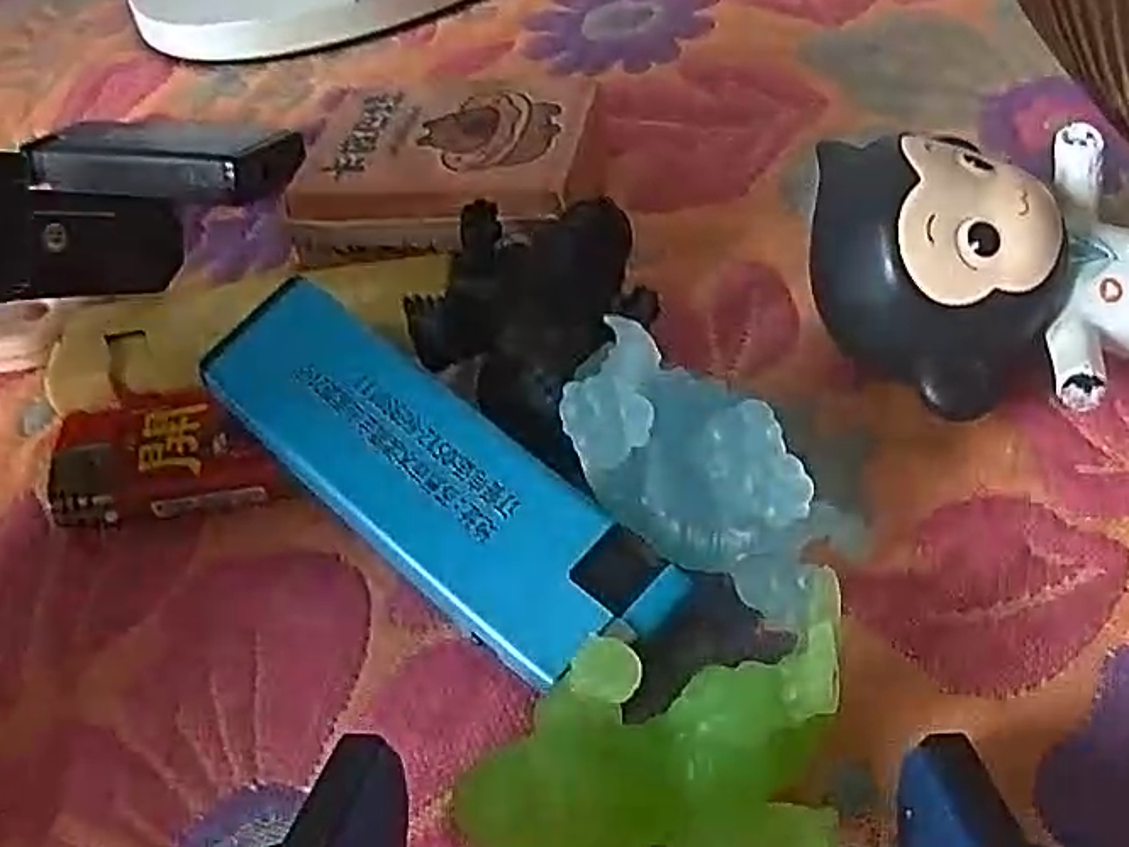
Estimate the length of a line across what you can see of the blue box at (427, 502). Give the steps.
Real size ≈ 2.3 cm
Edges: (385, 556), (490, 423)
Apparent size = √((490 − 385)² + (556 − 423)²) = 169 px
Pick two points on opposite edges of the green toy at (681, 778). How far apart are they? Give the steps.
Real size ≈ 4.2 cm
Edges: (472, 845), (824, 733)
Apparent size = √((824 − 472)² + (845 − 733)²) = 369 px
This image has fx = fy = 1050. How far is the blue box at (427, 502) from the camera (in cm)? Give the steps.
Distance from the camera = focal length × real size ÷ apparent size = 1050 × 2.3 ÷ 169 = 14.3 cm
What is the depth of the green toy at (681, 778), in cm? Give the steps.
Distance from the camera = focal length × real size ÷ apparent size = 1050 × 4.2 ÷ 369 = 12.0 cm
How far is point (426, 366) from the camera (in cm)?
15.8
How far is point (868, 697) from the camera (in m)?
0.132
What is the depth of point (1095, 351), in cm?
14.5
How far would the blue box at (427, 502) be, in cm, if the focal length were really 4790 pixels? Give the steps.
Distance from the camera = focal length × real size ÷ apparent size = 4790 × 2.3 ÷ 169 = 65.2 cm
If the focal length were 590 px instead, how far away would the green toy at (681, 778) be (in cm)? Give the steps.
Distance from the camera = focal length × real size ÷ apparent size = 590 × 4.2 ÷ 369 = 6.7 cm
